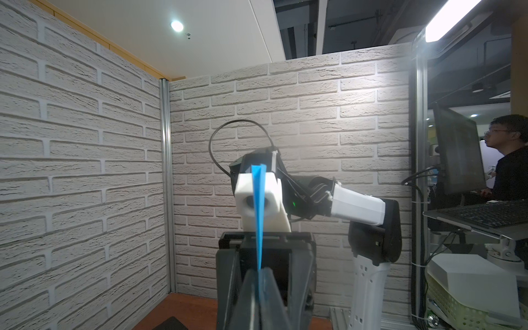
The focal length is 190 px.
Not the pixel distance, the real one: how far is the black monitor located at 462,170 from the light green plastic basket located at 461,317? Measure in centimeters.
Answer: 44.1 centimeters
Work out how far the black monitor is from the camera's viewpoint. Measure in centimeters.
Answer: 52.1 centimeters
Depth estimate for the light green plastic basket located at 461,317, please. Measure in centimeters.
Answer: 58.2 centimeters
